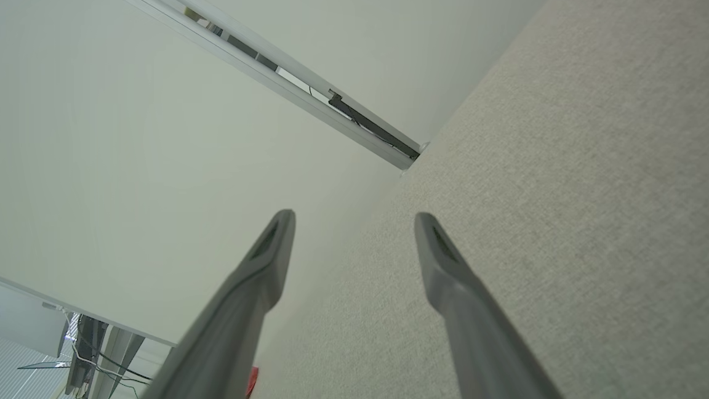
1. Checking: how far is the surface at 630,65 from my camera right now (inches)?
7.5
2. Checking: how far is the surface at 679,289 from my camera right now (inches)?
4.7
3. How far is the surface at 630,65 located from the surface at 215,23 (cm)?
68.7
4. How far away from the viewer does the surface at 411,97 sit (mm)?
683
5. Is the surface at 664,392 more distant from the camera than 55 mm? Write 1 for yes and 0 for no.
1
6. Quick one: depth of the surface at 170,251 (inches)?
34.3
